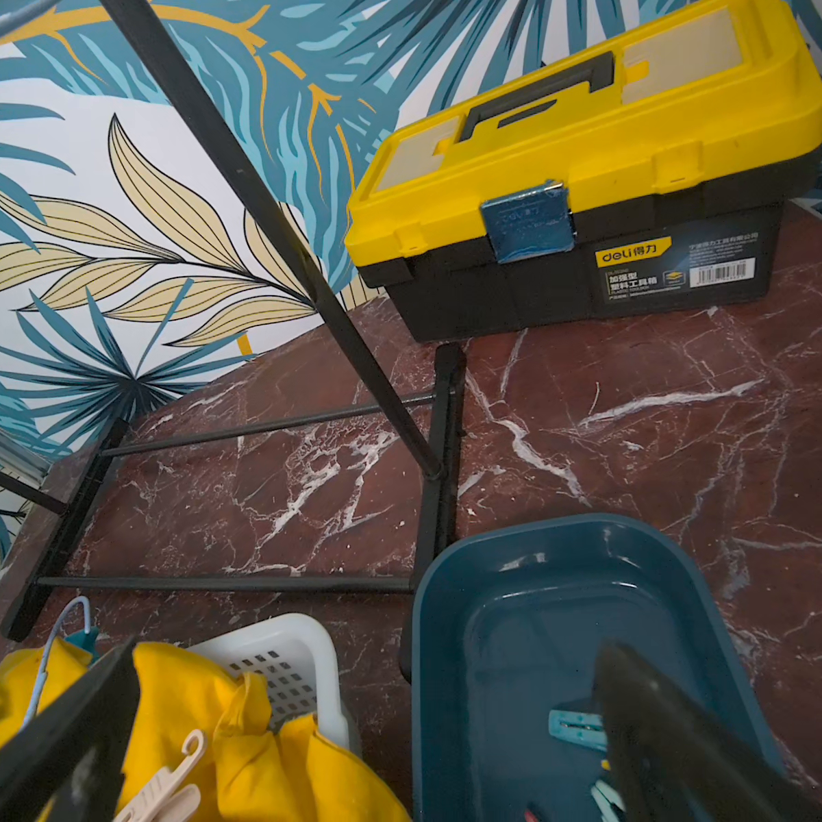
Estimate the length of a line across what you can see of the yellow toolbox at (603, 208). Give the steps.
Physical size ~ 22.6 cm
Edge pixels: (544, 68), (647, 311)
Apparent size = sqrt((647 - 544)**2 + (311 - 68)**2) = 264 px
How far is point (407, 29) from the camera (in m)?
0.501
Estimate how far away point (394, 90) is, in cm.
53.7
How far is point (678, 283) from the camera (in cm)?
39.4
